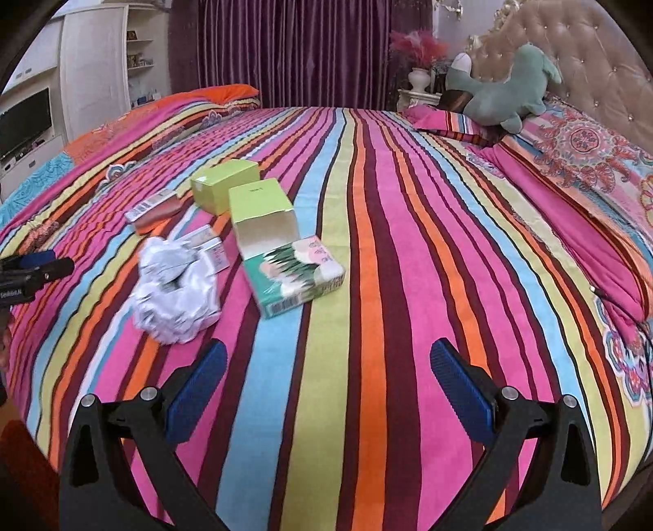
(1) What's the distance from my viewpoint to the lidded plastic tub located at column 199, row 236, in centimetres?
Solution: I don't see a lidded plastic tub.
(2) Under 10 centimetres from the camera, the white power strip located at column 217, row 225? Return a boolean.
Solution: No white power strip in view, so I can't say.
(3) Which one is closer up, pixel column 318, row 80 or the striped multicoloured bedspread located at column 367, row 245?
Solution: the striped multicoloured bedspread located at column 367, row 245
(4) Point to the crumpled white paper wad, then give the depth in centimetres.
Solution: column 176, row 292, 14.0 centimetres
